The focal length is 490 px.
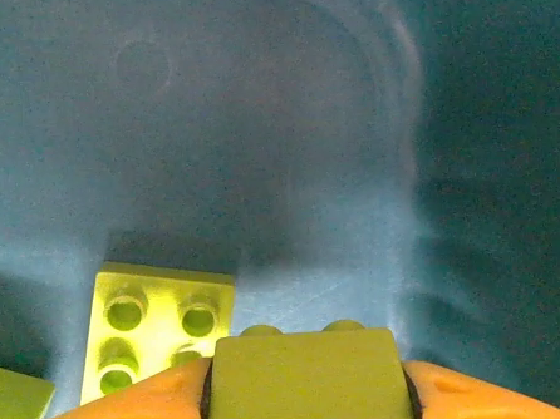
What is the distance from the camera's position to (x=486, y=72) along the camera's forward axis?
4.33 inches

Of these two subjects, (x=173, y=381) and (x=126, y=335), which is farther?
(x=126, y=335)

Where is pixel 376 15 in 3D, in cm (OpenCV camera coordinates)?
(2.4, -4.8, 11.9)

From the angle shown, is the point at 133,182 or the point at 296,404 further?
the point at 133,182

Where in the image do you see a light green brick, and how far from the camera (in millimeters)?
[306, 379], 82 millimeters

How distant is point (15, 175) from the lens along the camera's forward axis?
11.3 cm

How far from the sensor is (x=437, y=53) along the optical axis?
11.8 cm

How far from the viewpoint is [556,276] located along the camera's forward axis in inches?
3.83

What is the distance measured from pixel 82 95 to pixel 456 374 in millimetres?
97

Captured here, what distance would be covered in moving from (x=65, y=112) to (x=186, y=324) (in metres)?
0.056

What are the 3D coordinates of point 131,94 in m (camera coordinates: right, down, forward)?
(-0.034, -0.027, 0.114)

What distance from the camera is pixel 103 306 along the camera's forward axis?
112 millimetres

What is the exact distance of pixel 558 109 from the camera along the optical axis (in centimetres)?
9.5

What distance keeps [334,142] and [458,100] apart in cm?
3.2

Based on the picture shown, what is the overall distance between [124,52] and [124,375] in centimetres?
7.4

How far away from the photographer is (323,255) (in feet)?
0.419

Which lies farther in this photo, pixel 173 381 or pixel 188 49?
pixel 188 49

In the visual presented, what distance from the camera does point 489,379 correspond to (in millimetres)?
112
